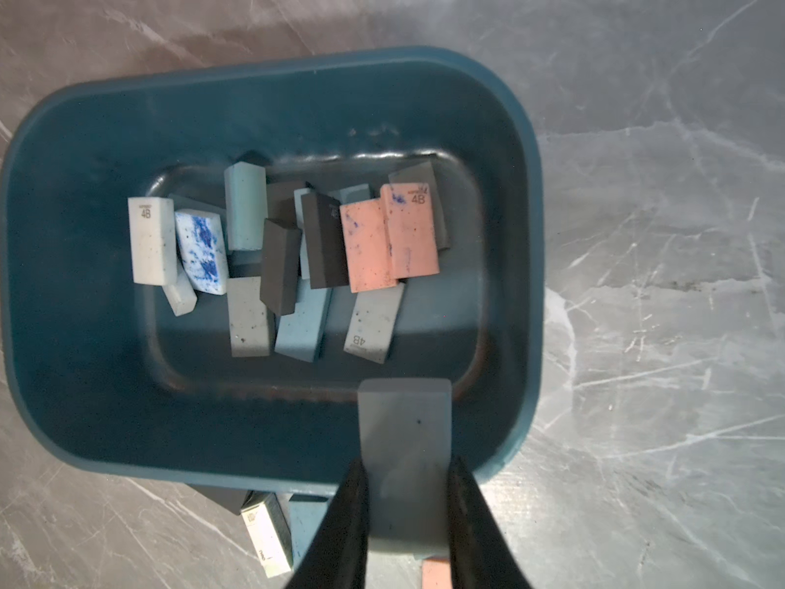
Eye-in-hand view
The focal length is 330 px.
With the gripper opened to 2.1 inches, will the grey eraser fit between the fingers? yes
